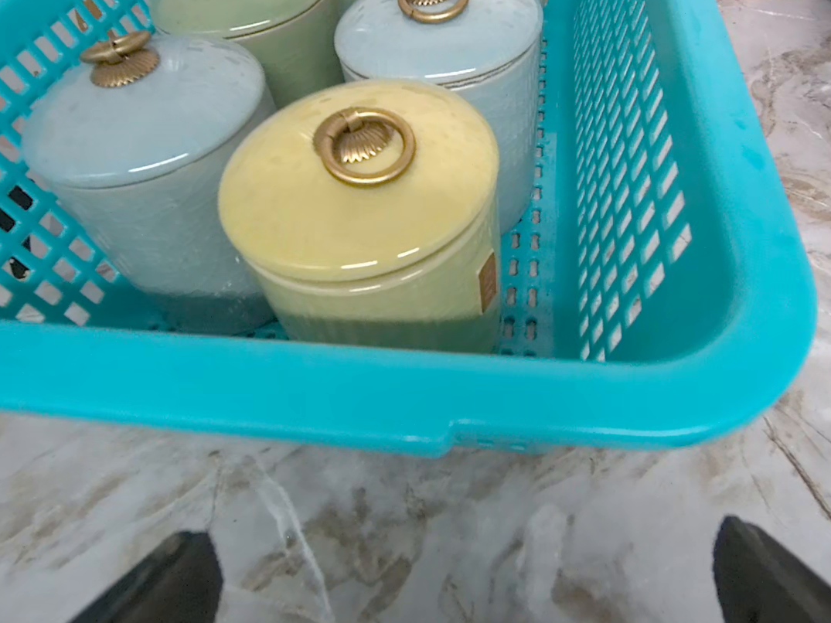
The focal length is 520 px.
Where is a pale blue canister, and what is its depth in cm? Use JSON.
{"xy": [137, 128], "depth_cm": 16.2}
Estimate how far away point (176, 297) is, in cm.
19.7
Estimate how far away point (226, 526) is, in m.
0.178
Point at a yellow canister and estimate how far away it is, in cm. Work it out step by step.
Location: (359, 183)
Edges: (219, 216), (494, 216)
Size in pixels = 494 - 219 = 275 px
True size ≈ 7.2 cm
Depth = focal length * true size / size in pixels = 520 * 7.2 / 275 = 13.6 cm
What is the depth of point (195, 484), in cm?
18.7
